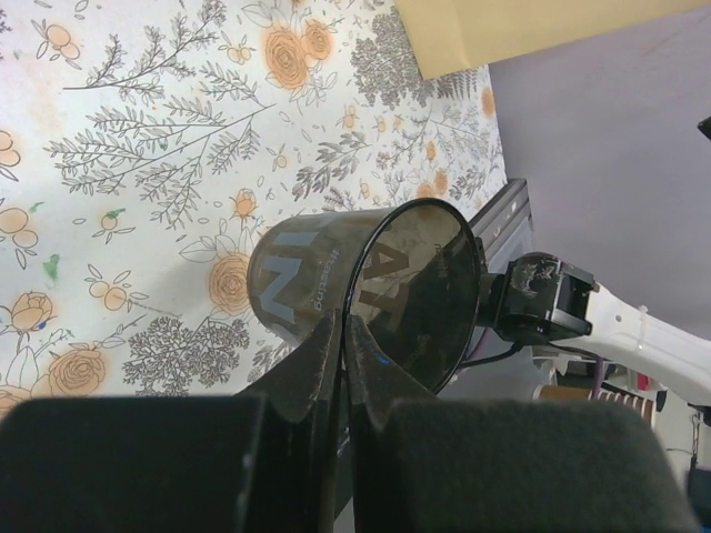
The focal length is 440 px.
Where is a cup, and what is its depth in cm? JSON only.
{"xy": [401, 267], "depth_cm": 20.3}
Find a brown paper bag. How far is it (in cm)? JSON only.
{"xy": [456, 36], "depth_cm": 41.9}
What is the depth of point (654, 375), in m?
0.451
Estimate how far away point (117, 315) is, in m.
0.241
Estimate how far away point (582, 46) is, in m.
0.559
